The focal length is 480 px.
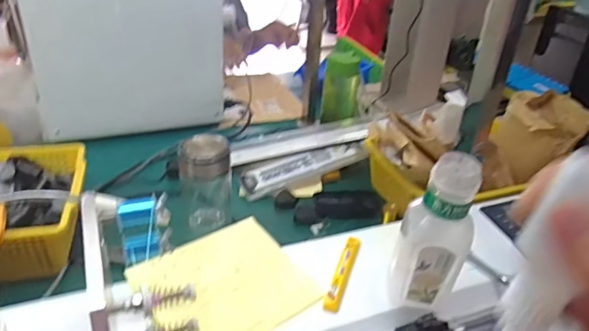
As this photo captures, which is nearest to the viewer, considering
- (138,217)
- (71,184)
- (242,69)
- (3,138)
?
(138,217)

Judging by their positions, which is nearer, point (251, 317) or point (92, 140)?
point (251, 317)

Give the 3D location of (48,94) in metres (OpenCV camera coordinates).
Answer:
(-0.453, -0.130, 0.884)

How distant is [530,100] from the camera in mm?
791

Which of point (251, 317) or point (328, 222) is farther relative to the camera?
point (328, 222)

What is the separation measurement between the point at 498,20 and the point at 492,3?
20 millimetres

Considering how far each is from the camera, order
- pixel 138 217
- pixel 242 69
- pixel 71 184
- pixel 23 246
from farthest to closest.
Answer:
pixel 242 69
pixel 71 184
pixel 23 246
pixel 138 217

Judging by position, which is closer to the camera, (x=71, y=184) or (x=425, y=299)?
(x=425, y=299)

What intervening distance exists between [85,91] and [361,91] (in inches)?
20.76

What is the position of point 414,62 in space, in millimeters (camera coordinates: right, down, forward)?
(244, -209, 974)

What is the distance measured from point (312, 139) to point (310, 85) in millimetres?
167

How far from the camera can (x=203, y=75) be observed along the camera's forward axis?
0.98m

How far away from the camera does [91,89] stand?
0.91 meters

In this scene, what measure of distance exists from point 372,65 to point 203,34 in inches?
19.42

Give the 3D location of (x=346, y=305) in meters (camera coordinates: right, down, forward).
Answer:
(0.050, 0.137, 0.467)

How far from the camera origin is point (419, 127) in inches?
30.96

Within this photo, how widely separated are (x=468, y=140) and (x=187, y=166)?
0.36 meters

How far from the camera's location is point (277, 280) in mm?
483

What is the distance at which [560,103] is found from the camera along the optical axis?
2.498 ft

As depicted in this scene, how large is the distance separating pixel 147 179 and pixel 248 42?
24.91 inches

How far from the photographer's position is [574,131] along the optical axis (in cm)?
74.0

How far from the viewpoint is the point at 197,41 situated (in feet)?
3.08

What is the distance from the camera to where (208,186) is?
2.218 ft
